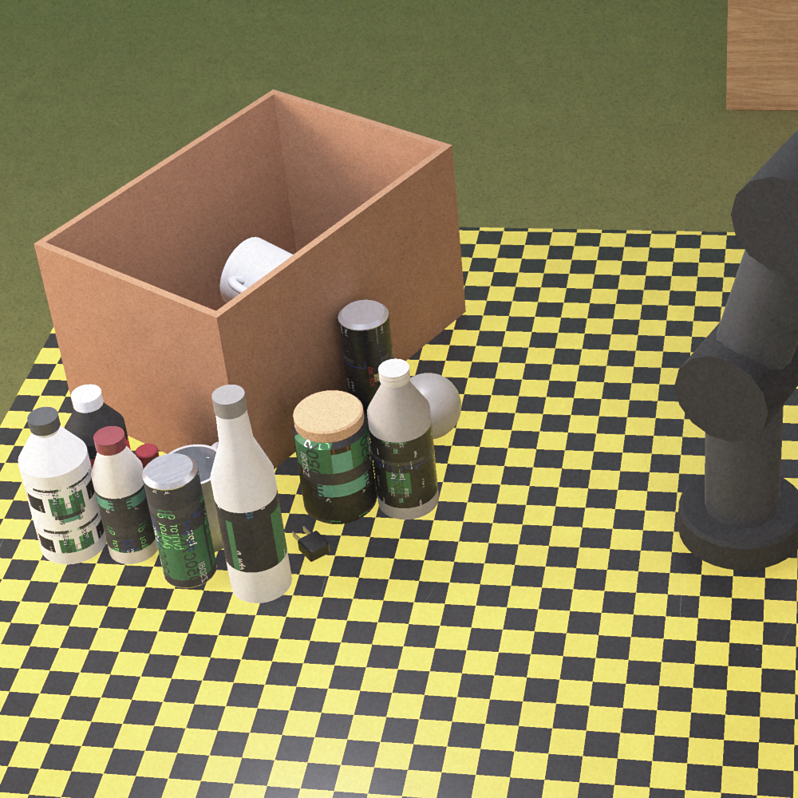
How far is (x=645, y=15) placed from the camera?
13.717ft

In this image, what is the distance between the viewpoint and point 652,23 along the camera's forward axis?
4.148m

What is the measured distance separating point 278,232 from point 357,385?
35.0cm

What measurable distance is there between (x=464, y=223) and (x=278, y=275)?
1680mm

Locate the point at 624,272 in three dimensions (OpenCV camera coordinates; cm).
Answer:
(26.4, -14.8, 226.1)

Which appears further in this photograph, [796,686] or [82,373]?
[82,373]

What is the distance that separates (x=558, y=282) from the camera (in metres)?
2.256

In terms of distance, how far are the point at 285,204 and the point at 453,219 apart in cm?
25.8

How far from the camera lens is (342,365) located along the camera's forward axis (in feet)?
6.771

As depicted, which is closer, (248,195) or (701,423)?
(701,423)

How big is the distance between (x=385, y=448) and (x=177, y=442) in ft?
0.864

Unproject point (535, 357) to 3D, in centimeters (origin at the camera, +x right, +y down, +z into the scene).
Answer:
(15.2, -4.6, 214.2)

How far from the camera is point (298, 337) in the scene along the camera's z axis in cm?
198.5

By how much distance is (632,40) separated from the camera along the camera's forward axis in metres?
4.095

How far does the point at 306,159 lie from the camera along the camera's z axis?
7.380 feet

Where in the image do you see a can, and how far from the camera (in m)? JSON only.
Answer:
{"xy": [179, 520], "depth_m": 1.832}

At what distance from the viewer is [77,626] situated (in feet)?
6.103

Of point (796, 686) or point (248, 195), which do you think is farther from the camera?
point (248, 195)

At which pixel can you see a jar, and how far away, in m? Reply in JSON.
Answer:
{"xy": [334, 457], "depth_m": 1.887}
